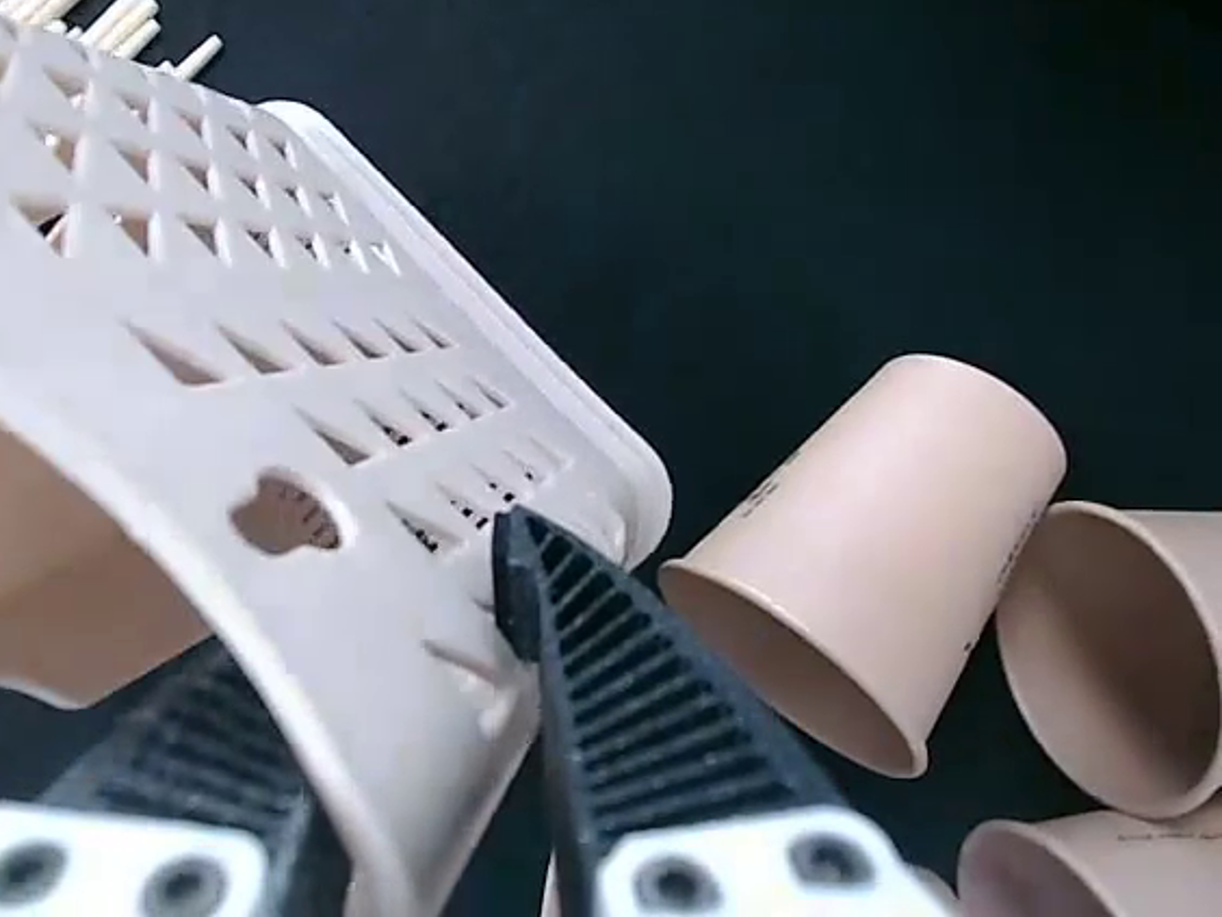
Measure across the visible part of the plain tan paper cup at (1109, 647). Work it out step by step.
Physical size ≈ 7.9 cm
Edge pixels: (1109, 508), (1109, 805)
Size in the image = 805 - 508 = 297 px
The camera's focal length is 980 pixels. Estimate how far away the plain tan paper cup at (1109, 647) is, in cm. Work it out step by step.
Distance = focal length × physical size / size in the image = 980 × 7.9 / 297 = 26.1 cm
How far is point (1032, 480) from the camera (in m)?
0.25
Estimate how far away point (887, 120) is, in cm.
30.7
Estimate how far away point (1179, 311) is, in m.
0.29
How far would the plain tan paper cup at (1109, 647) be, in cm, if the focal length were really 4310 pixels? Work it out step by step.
Distance = focal length × physical size / size in the image = 4310 × 7.9 / 297 = 114.6 cm
